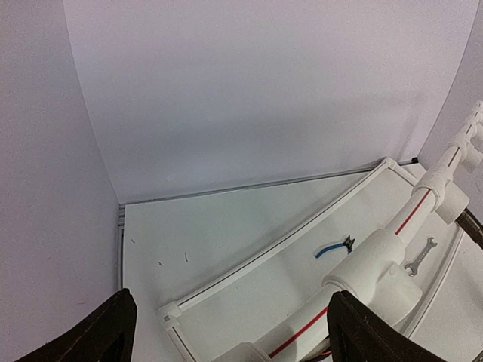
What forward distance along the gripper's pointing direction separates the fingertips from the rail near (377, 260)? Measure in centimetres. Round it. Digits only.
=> 5
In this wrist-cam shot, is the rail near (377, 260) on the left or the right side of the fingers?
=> right
